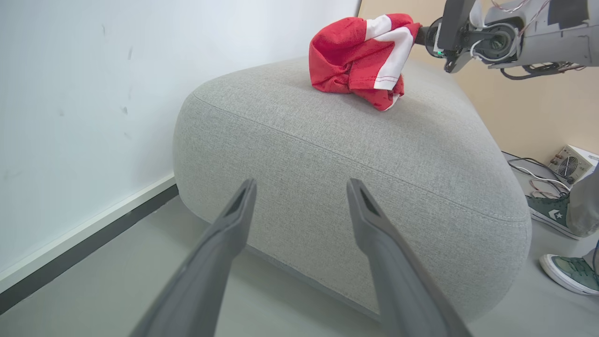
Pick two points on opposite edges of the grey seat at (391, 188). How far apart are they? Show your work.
Physical span ≈ 50.6 cm
Edge pixels: (174, 170), (524, 199)
Apparent span = √((524 - 174)² + (199 - 170)²) = 351 px
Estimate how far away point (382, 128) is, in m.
0.31
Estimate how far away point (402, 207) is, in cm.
26.6
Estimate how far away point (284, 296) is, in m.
0.44
